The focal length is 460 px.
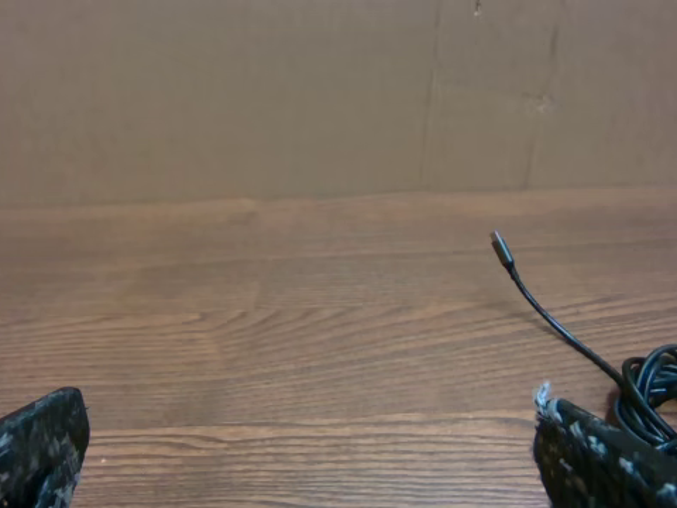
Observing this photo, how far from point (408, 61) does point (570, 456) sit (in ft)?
1.772

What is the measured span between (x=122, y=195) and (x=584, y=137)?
624 mm

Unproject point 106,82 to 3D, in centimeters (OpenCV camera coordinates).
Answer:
(-27.9, -20.6, 53.7)

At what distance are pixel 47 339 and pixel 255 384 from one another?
0.190 m

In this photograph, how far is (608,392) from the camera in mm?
322

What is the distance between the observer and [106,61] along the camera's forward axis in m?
0.525

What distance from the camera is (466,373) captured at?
0.338m

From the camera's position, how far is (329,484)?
0.262 meters

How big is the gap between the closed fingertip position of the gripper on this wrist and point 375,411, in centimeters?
22.7

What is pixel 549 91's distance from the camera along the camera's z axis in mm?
584

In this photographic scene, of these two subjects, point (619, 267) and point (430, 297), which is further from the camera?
point (619, 267)

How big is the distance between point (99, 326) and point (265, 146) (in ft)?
1.013

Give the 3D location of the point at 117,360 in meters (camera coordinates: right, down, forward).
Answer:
(-0.172, 0.083, 0.349)

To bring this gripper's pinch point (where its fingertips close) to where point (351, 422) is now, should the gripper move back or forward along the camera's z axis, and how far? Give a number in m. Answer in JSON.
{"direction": "forward", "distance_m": 0.205}

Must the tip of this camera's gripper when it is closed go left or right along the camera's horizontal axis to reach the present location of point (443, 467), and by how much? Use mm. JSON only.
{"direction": "right", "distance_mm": 67}

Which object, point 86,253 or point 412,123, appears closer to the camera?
point 86,253

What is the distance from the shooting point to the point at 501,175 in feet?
2.083

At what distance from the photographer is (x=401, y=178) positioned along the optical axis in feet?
2.055

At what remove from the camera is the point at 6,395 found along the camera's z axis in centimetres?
31.8

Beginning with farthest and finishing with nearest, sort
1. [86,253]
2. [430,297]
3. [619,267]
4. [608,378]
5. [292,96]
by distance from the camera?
[292,96]
[86,253]
[619,267]
[430,297]
[608,378]

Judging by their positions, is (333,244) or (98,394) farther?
(333,244)

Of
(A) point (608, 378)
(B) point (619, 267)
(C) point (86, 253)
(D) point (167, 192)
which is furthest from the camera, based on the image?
(D) point (167, 192)

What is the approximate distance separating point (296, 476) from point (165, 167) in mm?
456

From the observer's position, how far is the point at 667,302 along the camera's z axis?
41.1 cm

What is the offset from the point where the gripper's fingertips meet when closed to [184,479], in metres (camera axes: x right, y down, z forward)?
(-0.086, 0.098, 0.169)

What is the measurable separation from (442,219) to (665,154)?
343 millimetres

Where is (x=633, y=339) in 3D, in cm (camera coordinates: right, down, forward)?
(23.3, 6.7, 36.9)
